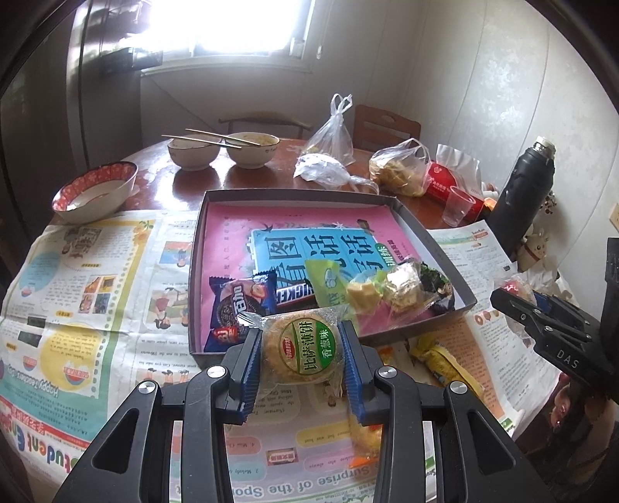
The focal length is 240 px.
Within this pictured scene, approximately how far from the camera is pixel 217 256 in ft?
0.814

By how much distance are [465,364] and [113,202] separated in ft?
1.686

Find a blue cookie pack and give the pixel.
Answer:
[240,306]

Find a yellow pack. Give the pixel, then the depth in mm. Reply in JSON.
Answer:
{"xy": [441, 358], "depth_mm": 190}

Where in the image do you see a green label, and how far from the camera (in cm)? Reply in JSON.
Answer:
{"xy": [304, 350], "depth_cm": 10.0}

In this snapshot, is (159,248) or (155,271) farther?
(159,248)

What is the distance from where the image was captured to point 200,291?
209 mm

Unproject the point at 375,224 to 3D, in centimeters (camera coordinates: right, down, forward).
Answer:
(10.8, -6.3, 35.0)

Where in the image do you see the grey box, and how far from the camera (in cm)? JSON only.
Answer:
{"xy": [437, 248], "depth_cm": 29.8}

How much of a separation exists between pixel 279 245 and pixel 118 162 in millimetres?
363

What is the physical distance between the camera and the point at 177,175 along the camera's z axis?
39.9cm

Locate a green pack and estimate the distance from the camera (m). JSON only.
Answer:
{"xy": [329, 286], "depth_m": 0.219}

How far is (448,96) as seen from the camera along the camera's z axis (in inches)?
32.58

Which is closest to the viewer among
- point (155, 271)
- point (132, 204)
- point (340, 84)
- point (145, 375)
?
point (145, 375)

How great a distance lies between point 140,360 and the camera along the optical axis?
0.159 m

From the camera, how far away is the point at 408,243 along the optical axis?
33.0cm

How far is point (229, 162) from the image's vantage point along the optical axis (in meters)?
0.470

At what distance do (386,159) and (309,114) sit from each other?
907mm

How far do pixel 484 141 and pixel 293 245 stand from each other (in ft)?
3.477

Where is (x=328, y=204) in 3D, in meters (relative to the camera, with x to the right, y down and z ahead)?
(0.036, -0.092, 0.355)

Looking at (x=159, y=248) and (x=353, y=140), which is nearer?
(x=159, y=248)

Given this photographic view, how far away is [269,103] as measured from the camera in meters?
1.054

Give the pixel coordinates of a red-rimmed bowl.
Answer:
(95,190)
